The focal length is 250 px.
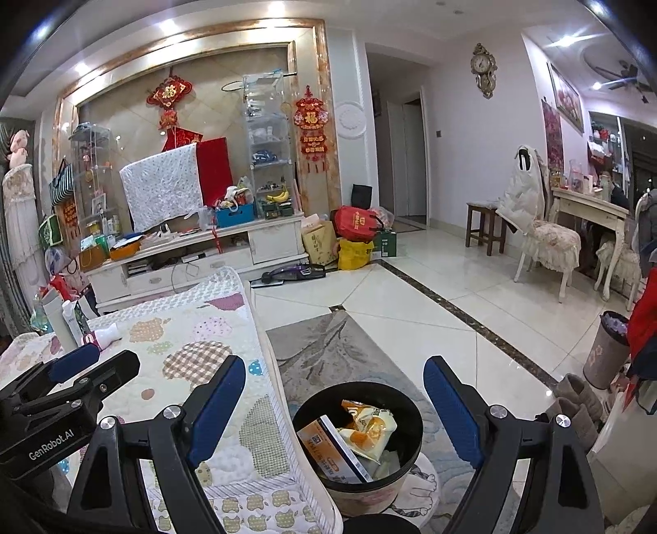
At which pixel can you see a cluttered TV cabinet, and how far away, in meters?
(197, 255), 1.778 meters

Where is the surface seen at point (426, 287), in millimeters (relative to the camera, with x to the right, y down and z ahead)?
(659, -35, 1663)

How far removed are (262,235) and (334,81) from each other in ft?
5.389

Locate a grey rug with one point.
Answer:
[329,349]

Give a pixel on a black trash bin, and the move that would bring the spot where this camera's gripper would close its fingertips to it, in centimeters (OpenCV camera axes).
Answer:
(411, 409), offset (13.1, 15.4, 23.8)

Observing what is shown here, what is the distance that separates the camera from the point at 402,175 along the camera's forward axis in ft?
12.186

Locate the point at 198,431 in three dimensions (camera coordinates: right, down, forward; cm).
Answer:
(-4.3, 4.5, 6.6)

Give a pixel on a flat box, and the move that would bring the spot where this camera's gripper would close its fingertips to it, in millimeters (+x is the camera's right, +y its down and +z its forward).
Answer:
(333, 448), offset (3, 203, 208)

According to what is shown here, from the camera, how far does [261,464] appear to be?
0.218 meters

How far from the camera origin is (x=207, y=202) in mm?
1862

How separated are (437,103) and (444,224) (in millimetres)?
1679

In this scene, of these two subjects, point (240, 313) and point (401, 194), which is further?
point (401, 194)

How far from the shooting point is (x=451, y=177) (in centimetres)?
266.4

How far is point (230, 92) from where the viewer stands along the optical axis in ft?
5.244

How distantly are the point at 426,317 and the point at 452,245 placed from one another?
60.87 inches

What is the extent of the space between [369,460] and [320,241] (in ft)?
5.861

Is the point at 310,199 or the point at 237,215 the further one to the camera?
the point at 310,199

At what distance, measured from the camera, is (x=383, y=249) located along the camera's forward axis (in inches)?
86.39

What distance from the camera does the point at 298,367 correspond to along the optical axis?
1.067 metres

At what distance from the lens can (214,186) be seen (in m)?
1.839

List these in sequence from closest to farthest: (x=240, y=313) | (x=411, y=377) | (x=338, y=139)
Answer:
(x=240, y=313) → (x=411, y=377) → (x=338, y=139)
